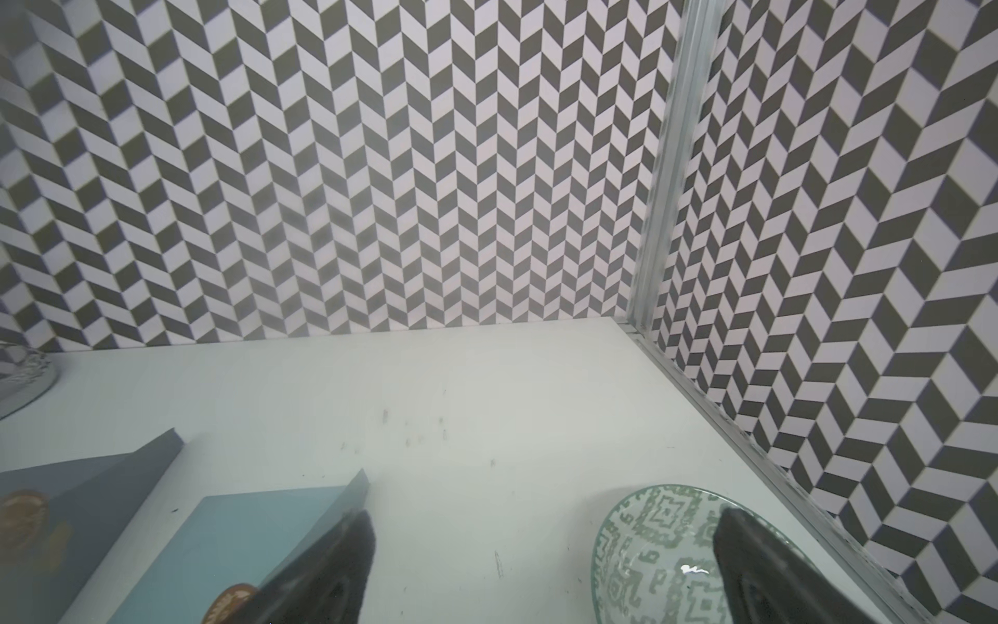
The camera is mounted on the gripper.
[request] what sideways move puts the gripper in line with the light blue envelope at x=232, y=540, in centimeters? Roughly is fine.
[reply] 19 centimeters left
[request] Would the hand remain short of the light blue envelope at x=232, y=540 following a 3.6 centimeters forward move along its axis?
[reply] Yes
